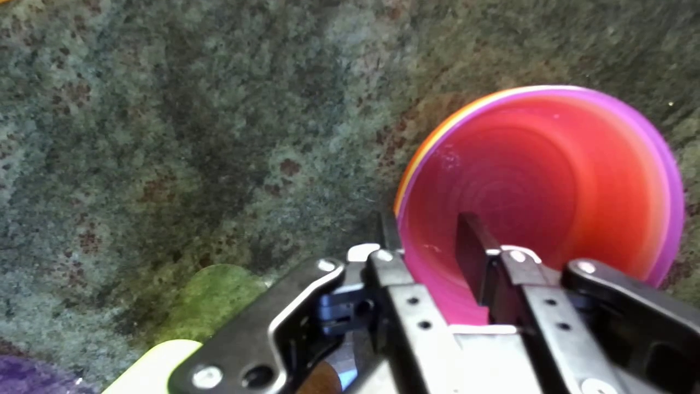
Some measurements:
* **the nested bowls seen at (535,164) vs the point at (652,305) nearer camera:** point at (652,305)
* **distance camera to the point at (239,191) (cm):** 22
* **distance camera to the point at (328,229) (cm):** 23
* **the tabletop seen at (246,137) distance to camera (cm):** 22
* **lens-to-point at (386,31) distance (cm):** 20
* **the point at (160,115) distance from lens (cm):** 21
